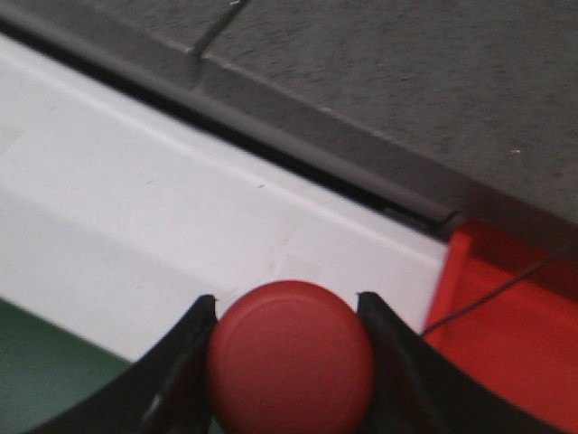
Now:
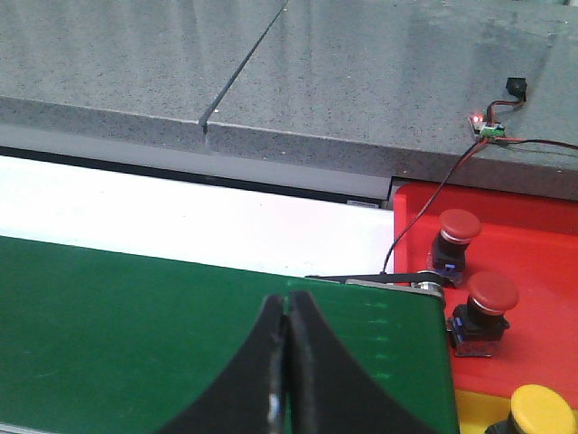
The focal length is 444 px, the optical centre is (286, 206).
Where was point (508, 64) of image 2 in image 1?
out of view
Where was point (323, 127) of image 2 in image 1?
[382, 110]
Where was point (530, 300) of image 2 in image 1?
out of view
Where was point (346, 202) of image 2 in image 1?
[382, 210]
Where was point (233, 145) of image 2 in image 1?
[238, 98]
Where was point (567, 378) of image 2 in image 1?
out of view
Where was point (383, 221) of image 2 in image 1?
[425, 260]
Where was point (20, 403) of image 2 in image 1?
out of view
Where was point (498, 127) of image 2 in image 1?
out of view
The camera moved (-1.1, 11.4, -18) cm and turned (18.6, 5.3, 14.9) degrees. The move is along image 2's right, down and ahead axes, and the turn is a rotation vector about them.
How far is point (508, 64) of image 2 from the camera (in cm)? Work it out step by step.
Match in image 1: out of view, so can't triangulate
Depth ≈ 66.4 cm
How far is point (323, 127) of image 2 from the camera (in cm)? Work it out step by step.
Match in image 1: (382, 110)
Lens distortion: small
With the camera's turn undone = (382, 110) rotated by (-18.6, -5.3, -14.9) degrees = (330, 239)
Parallax in y = 239 - 127 = 112 px
Pixels from centre = 239 - 206 = 33 px
Depth = (focal length * move down - pixels from centre * move ahead) / parallax = (444 * 11.4 - 33 * (-18)) / 112 = (5061.6 - (-594)) / 112 = 5655.6 / 112 = 50.5 cm
